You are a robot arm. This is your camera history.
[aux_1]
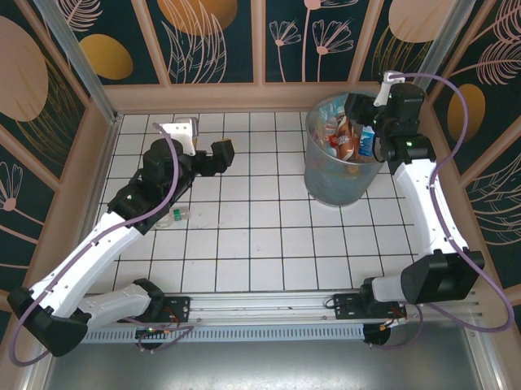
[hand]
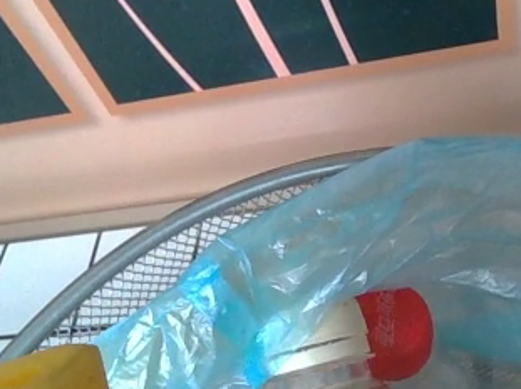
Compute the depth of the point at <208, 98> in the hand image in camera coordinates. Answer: 53.7 centimeters
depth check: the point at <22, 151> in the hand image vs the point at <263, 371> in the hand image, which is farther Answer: The point at <22, 151> in the hand image
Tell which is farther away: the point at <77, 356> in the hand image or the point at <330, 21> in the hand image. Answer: The point at <330, 21> in the hand image
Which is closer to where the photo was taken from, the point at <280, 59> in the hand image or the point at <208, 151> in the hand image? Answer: The point at <280, 59> in the hand image
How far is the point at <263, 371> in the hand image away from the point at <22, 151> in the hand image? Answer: 47.9 centimeters
